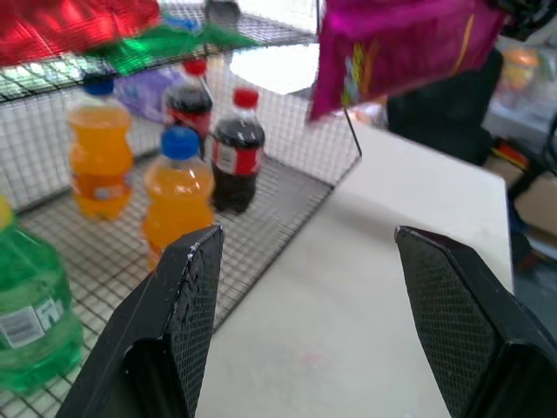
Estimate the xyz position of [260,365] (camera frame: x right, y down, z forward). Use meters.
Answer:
(-0.015, 0.132, 0.290)

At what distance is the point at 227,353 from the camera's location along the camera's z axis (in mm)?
293

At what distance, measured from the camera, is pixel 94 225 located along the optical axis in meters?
0.382

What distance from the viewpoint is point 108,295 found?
1.045 ft

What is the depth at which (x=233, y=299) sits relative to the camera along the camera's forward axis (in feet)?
1.109

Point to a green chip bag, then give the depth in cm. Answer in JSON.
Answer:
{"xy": [166, 39], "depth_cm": 20.1}

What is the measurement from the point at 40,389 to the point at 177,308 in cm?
26.9

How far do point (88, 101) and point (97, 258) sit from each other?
15.5 cm

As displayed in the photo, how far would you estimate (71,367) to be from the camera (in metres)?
0.262

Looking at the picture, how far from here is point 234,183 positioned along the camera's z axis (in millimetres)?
405

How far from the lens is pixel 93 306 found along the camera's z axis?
1.008 feet

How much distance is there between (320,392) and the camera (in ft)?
0.922

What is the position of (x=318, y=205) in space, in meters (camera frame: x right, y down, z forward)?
(0.056, -0.006, 0.485)

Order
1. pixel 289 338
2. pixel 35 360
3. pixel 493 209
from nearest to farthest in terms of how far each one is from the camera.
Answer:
pixel 35 360
pixel 289 338
pixel 493 209

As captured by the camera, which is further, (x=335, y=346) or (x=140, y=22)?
(x=335, y=346)

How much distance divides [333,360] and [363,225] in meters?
0.214

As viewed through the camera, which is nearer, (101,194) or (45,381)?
(45,381)

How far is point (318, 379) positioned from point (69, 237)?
0.292 metres
